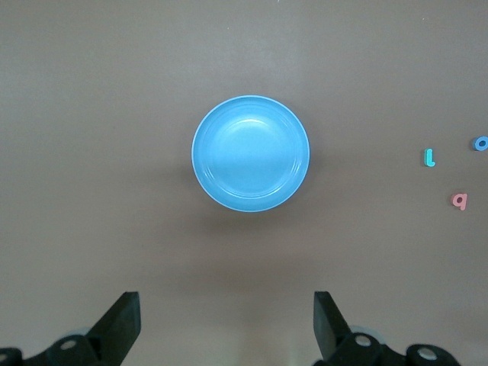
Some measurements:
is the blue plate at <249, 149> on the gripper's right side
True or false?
True
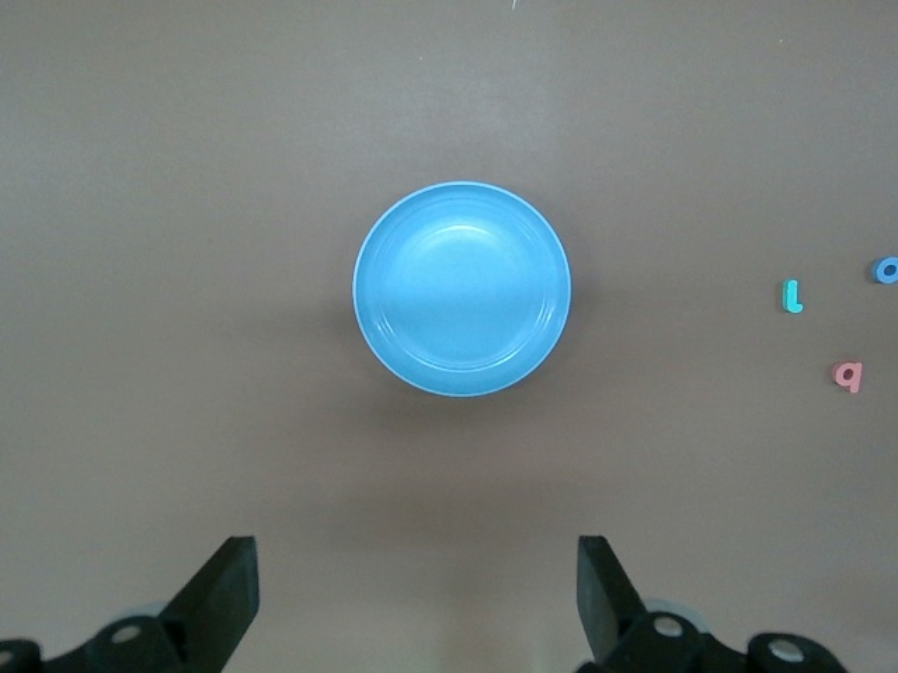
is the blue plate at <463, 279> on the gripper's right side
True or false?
True
